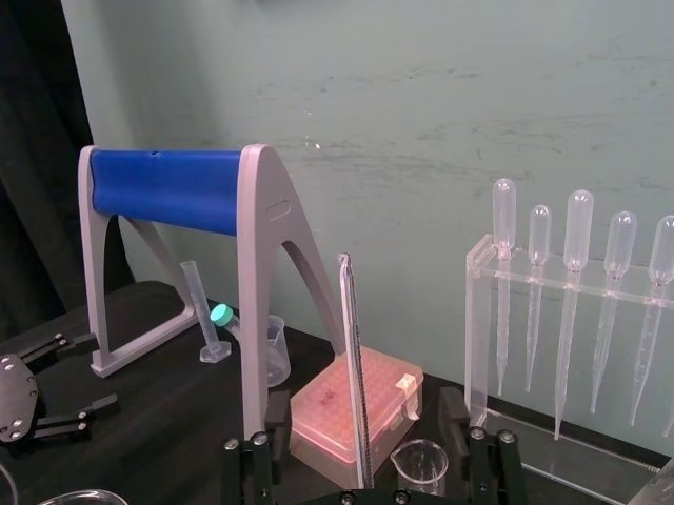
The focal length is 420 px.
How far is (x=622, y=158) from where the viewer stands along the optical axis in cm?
48.9

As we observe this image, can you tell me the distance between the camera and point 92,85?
3.833 ft

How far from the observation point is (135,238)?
1310 mm

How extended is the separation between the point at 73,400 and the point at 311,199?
1.687 feet

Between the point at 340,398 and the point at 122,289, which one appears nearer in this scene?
the point at 340,398

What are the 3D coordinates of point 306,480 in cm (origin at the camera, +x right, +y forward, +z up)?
(-3.0, 36.2, -19.5)

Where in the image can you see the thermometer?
[354,348]

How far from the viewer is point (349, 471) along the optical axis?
332 millimetres

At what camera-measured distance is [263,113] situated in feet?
2.68

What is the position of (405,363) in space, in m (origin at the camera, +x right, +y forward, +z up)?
(0.063, 0.403, -0.101)

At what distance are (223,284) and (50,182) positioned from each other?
0.48m

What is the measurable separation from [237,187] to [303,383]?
0.26 metres

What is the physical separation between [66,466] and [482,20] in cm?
69.5

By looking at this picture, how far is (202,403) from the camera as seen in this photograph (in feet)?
1.54

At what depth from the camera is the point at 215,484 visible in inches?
14.65

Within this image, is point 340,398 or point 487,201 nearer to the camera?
point 340,398

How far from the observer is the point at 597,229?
53.5 cm

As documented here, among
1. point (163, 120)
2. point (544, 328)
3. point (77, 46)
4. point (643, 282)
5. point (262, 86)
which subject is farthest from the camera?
point (77, 46)
